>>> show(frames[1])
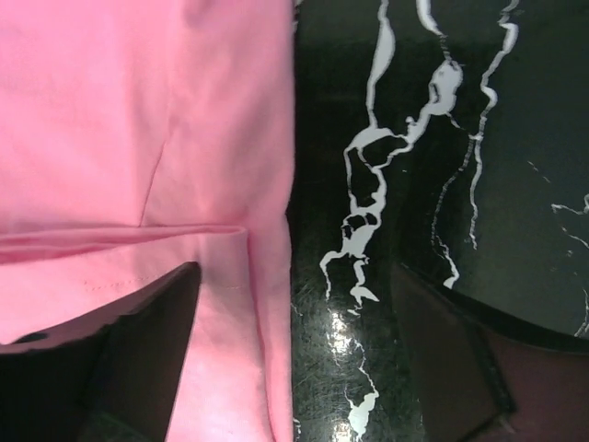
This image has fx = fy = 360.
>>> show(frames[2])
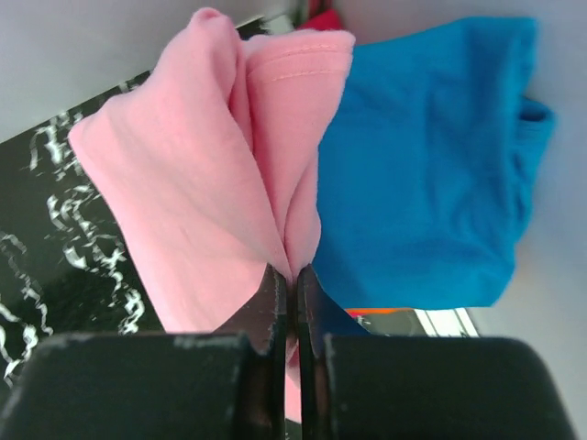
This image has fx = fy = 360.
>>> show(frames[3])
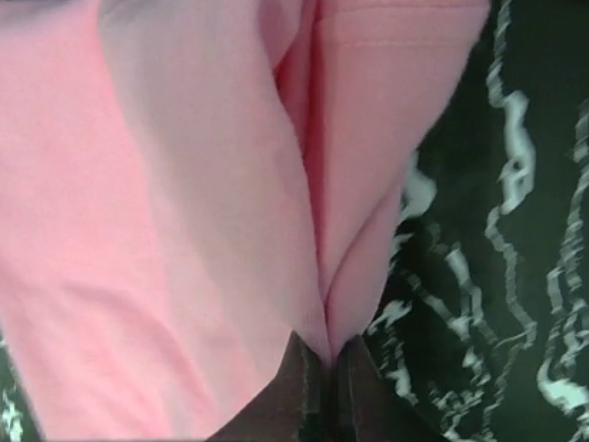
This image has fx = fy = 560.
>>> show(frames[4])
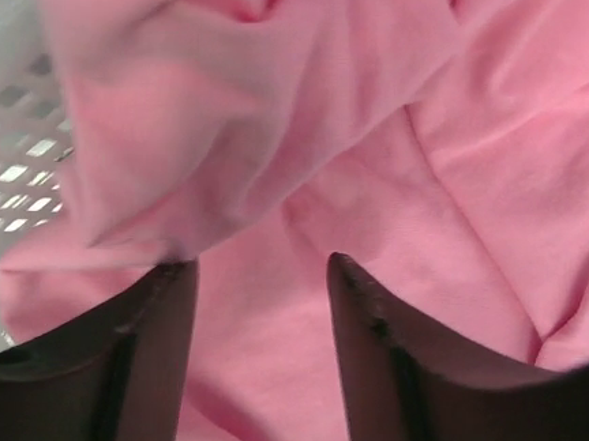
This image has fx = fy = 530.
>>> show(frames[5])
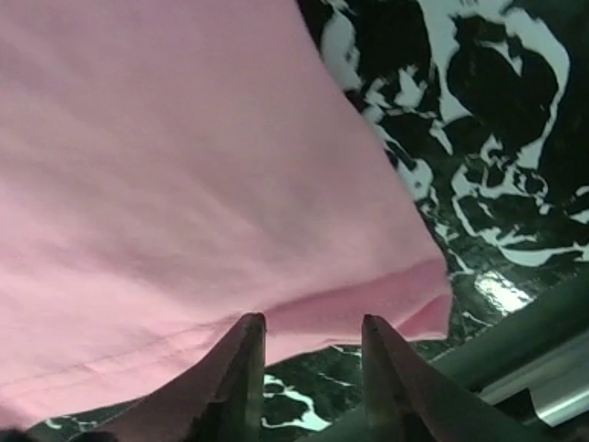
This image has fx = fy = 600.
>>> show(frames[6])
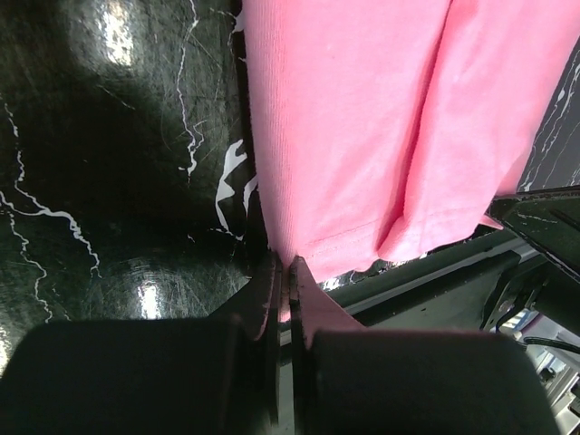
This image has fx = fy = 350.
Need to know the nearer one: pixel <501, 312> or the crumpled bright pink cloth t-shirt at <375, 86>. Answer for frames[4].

the crumpled bright pink cloth t-shirt at <375, 86>

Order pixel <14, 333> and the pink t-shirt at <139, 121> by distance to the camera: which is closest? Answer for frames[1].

the pink t-shirt at <139, 121>

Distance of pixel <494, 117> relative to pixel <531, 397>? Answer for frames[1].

118 mm

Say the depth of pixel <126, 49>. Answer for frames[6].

89 mm

